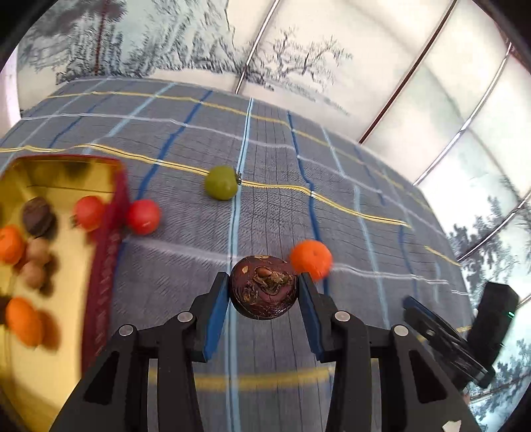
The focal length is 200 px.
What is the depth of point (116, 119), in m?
0.237
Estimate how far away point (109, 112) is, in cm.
24.2
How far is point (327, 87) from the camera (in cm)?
53.0
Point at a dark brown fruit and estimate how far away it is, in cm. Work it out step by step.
Position in the image: (264, 287)
Edge pixels: (229, 287), (296, 288)
Size in the image = sqrt((296 - 229)^2 + (288 - 287)^2) = 67 px
Physical size: about 3.6 cm
Depth = focal length * physical size / size in the image = 200 * 3.6 / 67 = 10.7 cm
